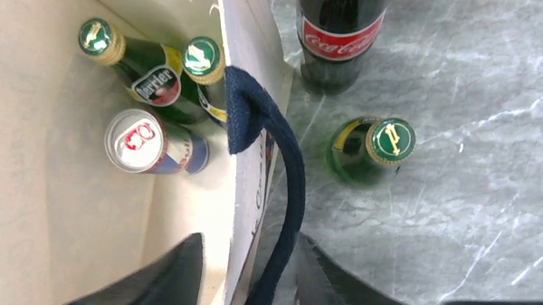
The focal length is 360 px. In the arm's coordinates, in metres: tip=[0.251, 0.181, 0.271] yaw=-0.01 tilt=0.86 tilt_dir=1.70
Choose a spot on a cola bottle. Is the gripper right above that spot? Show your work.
Cola bottle: pixel (340, 15)
Going straight down, the gripper lands at: (283, 217)
Offset right in the image ≈ 0.042 m
Offset up in the image ≈ 0.127 m
Image right, in the arm's axes = (cos(yaw), sin(yaw)) = (cos(-0.01), sin(-0.01)) = (1.000, -0.010)
Image up, in the arm's axes = (-sin(yaw), cos(yaw)) = (0.010, 1.000)
Move = offset right × image right + offset up × image up = 0.042 × (1.000, -0.010) + 0.127 × (0.010, 1.000) = (0.043, 0.127) m
Target = tip + move = (0.251, 0.181) + (0.043, 0.127) = (0.294, 0.308) m
Length of the move = √(0.043² + 0.127²) = 0.134 m
Lined up (within 0.02 m)? 0.134 ≥ 0.02, so no
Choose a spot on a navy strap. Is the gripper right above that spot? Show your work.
Navy strap: pixel (252, 110)
Going straight down, the gripper lands at: (283, 217)
Offset right in the image ≈ 0.001 m
Offset up in the image ≈ 0.057 m
Image right, in the arm's axes = (cos(yaw), sin(yaw)) = (cos(-0.01), sin(-0.01)) = (1.000, -0.010)
Image up, in the arm's axes = (-sin(yaw), cos(yaw)) = (0.010, 1.000)
Move = offset right × image right + offset up × image up = 0.001 × (1.000, -0.010) + 0.057 × (0.010, 1.000) = (0.002, 0.057) m
Target = tip + move = (0.251, 0.181) + (0.002, 0.057) = (0.253, 0.238) m
Length of the move = √(0.002² + 0.057²) = 0.057 m
Lined up (within 0.02 m)? 0.057 ≥ 0.02, so no
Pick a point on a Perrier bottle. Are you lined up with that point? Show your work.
Perrier bottle: pixel (149, 67)
Going straight down, the gripper lands at: (283, 217)
Offset right in the image ≈ -0.105 m
Offset up in the image ≈ 0.120 m
Image right, in the arm's axes = (cos(yaw), sin(yaw)) = (cos(-0.01), sin(-0.01)) = (1.000, -0.010)
Image up, in the arm's axes = (-sin(yaw), cos(yaw)) = (0.010, 1.000)
Move = offset right × image right + offset up × image up = -0.105 × (1.000, -0.010) + 0.120 × (0.010, 1.000) = (-0.104, 0.121) m
Target = tip + move = (0.251, 0.181) + (-0.104, 0.121) = (0.147, 0.302) m
Length of the move = √((-0.104)² + 0.121²) = 0.160 m
Lined up (within 0.02 m)? 0.160 ≥ 0.02, so no
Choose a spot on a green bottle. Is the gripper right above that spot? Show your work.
Green bottle: pixel (368, 147)
Going straight down, the gripper lands at: (283, 217)
Offset right in the image ≈ 0.060 m
Offset up in the image ≈ 0.049 m
Image right, in the arm's axes = (cos(yaw), sin(yaw)) = (cos(-0.01), sin(-0.01)) = (1.000, -0.010)
Image up, in the arm's axes = (-sin(yaw), cos(yaw)) = (0.010, 1.000)
Move = offset right × image right + offset up × image up = 0.060 × (1.000, -0.010) + 0.049 × (0.010, 1.000) = (0.060, 0.048) m
Target = tip + move = (0.251, 0.181) + (0.060, 0.048) = (0.311, 0.229) m
Length of the move = √(0.060² + 0.048²) = 0.077 m
Lined up (within 0.02 m)? 0.077 ≥ 0.02, so no
